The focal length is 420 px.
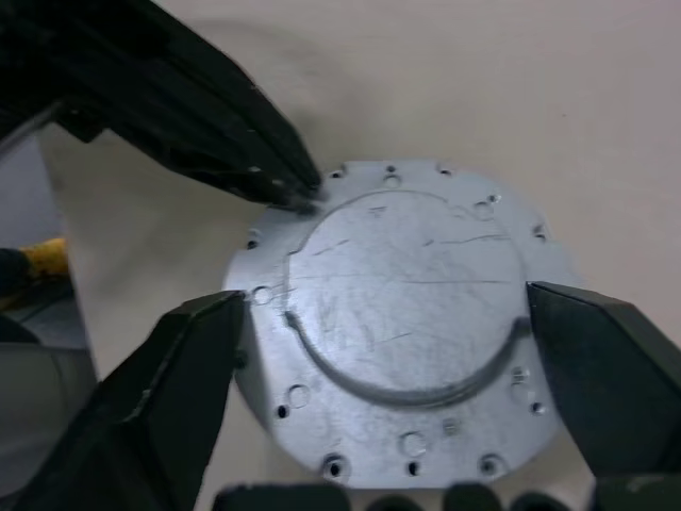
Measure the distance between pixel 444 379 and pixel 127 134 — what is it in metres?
0.098

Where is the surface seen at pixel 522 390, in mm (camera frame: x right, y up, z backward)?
(39, -28, -87)

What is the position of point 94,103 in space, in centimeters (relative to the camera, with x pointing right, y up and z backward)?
(-5.8, 3.7, -9.8)

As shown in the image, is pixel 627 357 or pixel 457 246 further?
pixel 457 246

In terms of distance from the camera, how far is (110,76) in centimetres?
9.2

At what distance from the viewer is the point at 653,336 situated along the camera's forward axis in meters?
0.067

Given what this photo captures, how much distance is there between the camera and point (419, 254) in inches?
3.94

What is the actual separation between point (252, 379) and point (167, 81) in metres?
0.069

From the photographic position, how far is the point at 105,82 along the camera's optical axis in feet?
0.302

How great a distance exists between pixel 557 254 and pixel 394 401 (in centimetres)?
5.5

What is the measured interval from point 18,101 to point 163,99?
0.043 metres

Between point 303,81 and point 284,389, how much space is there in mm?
136

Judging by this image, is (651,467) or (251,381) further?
(251,381)

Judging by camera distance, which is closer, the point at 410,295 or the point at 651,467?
the point at 651,467

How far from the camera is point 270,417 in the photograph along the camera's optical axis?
3.43 inches

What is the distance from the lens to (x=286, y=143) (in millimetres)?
101

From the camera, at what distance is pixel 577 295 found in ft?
0.264

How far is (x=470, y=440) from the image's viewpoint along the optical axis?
0.273 feet

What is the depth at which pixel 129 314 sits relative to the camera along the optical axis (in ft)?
0.463

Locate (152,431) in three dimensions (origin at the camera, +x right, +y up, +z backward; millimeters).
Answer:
(-26, -24, -58)

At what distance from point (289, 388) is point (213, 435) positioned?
0.062 ft
